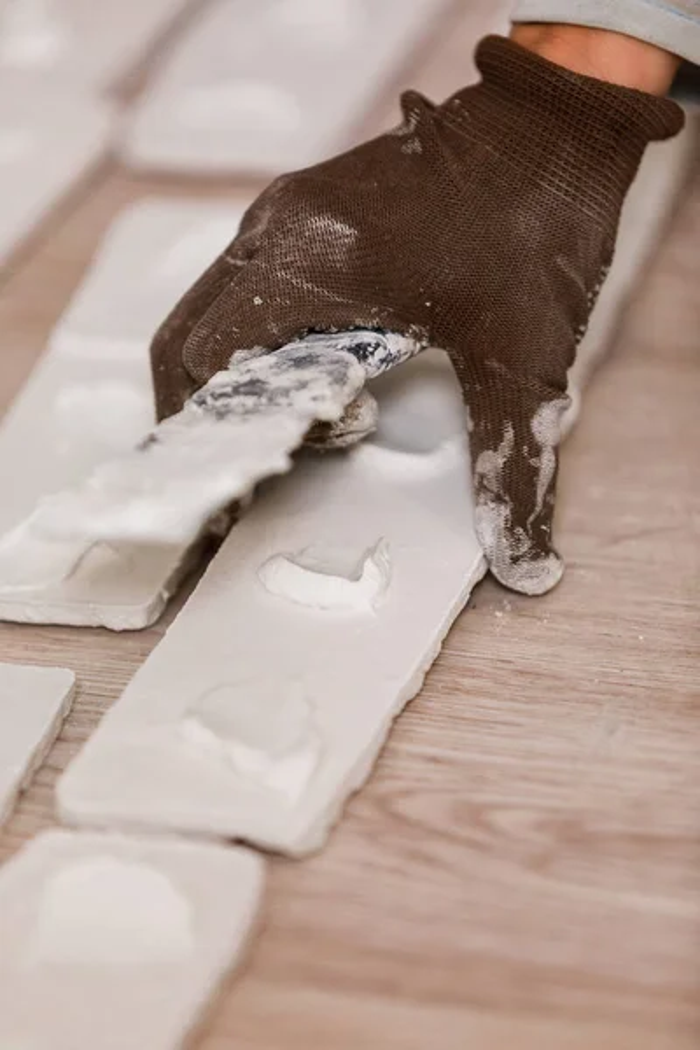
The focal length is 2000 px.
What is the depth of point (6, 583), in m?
0.643
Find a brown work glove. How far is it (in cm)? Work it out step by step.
Position in the image: (447, 268)
Endpoints: (163, 415), (646, 95)
Size in the image = sqrt((646 - 163)^2 + (415 - 95)^2) = 579 px
Actual size: about 18.3 cm
Depth = focal length * actual size / size in the image = 2000 * 18.3 / 579 = 63.2 cm
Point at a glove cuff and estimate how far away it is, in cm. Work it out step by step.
Position in the image: (562, 123)
Endpoints: (459, 91), (641, 154)
Size in the image = sqrt((641 - 459)^2 + (154 - 91)^2) = 193 px
Actual size: about 6.2 cm
Depth = focal length * actual size / size in the image = 2000 * 6.2 / 193 = 64.2 cm
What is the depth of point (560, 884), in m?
0.547
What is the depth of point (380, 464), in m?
0.661
